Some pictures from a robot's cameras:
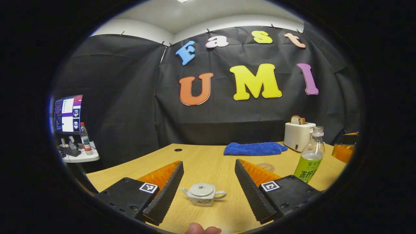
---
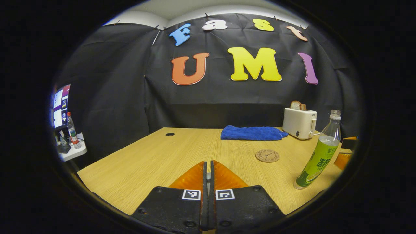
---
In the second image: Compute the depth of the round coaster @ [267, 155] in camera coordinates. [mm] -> 286mm
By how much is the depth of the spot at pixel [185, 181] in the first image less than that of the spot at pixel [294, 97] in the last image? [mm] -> 182mm
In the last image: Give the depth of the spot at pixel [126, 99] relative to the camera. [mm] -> 622mm
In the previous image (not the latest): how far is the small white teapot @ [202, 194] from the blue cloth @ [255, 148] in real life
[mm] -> 433mm
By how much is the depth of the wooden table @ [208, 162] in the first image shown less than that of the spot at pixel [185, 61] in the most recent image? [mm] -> 229mm
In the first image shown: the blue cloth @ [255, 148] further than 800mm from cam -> No
